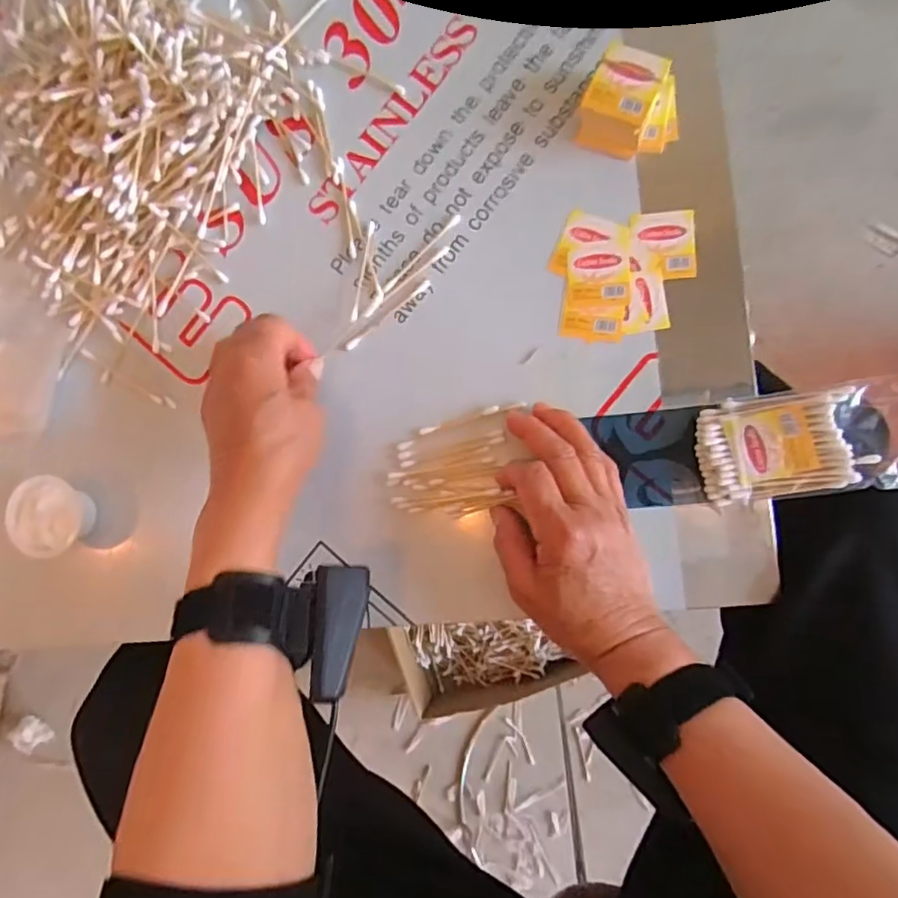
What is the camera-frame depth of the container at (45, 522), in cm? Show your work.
Opposite edges: (4, 515), (97, 515)
Real span across the view ~ 6.4 cm
Apparent span = 97 - 4 = 93 px
Focal length ~ 590 px
Depth = focal length * real span / apparent span = 590 * 6.4 / 93 = 40.6 cm
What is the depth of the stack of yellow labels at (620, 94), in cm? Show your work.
Opposite edges: (626, 44), (626, 159)
Real span across the view ~ 7.1 cm
Apparent span = 159 - 44 = 115 px
Depth = focal length * real span / apparent span = 590 * 7.1 / 115 = 36.4 cm
